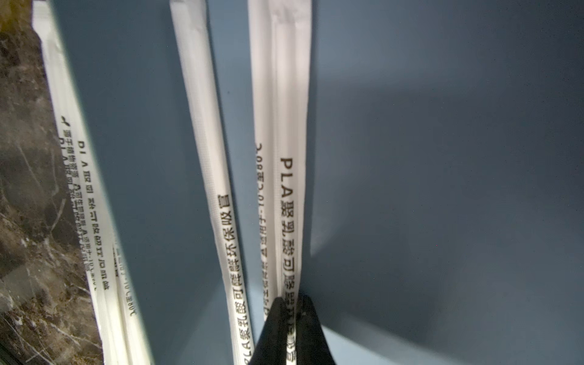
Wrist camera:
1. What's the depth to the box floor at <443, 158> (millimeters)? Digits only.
64
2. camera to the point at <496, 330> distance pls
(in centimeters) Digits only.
7.1
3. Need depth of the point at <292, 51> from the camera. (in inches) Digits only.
2.5
